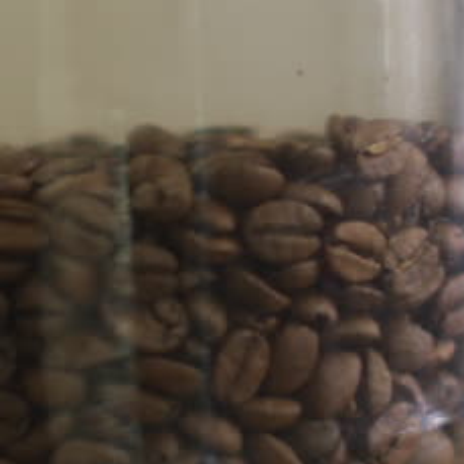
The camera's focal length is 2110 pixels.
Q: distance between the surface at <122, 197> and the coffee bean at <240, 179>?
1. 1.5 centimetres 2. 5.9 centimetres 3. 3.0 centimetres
1
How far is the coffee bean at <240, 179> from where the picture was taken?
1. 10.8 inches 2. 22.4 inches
1
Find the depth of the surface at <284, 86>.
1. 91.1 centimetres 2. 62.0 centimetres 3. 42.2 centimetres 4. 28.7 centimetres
4
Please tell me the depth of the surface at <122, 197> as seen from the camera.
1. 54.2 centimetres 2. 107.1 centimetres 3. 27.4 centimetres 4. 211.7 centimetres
3
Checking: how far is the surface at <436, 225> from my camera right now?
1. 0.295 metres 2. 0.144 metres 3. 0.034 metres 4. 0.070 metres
1
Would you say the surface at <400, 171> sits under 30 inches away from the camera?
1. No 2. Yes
2
